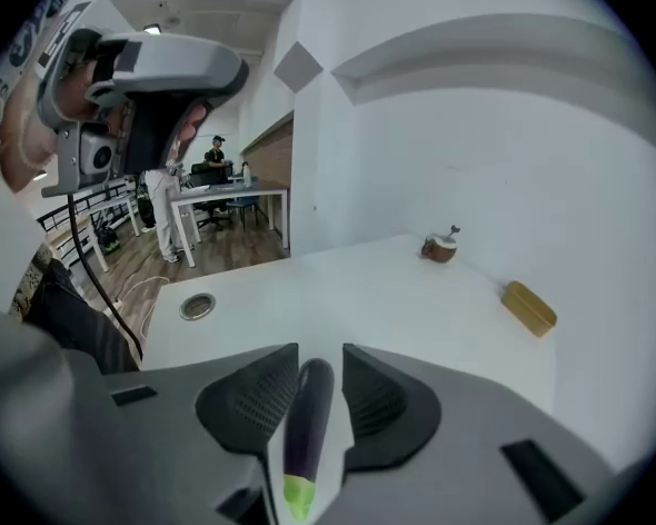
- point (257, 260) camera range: 1.90 m.
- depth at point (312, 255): 0.45 m.
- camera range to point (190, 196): 1.33 m.
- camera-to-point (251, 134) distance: 2.61 m.
